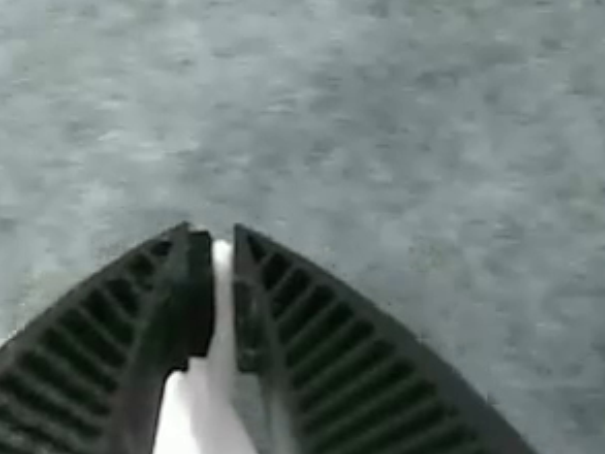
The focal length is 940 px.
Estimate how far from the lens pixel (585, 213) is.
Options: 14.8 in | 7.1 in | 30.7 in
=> 7.1 in
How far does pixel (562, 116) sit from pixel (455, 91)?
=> 0.8 in
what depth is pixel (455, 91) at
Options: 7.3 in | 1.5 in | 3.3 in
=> 7.3 in
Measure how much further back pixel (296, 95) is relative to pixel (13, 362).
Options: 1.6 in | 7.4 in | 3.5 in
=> 3.5 in
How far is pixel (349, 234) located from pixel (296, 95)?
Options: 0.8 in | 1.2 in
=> 1.2 in
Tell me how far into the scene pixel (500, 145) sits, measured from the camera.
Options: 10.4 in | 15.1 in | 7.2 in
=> 7.2 in
